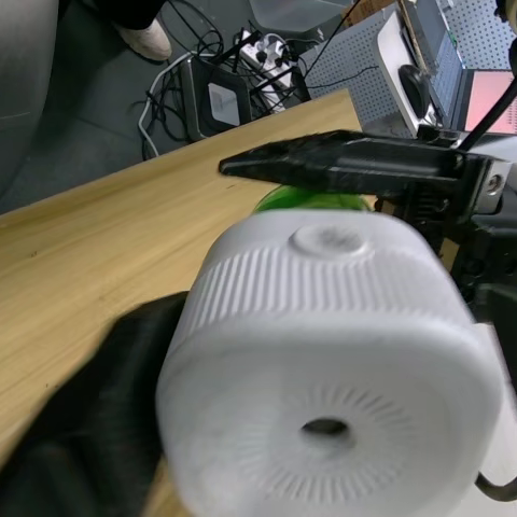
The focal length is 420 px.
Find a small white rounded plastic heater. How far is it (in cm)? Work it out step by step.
Position in the image: (331, 382)
Edges: (165, 363), (498, 363)
Size in pixels = 498 − 165 = 333 px
Actual size ≈ 5.2 cm
Distance = focal length × actual size ÷ size in pixels = 420 × 5.2 ÷ 333 = 6.6 cm
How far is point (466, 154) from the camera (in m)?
0.130
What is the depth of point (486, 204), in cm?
13.6
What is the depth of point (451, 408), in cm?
6.7
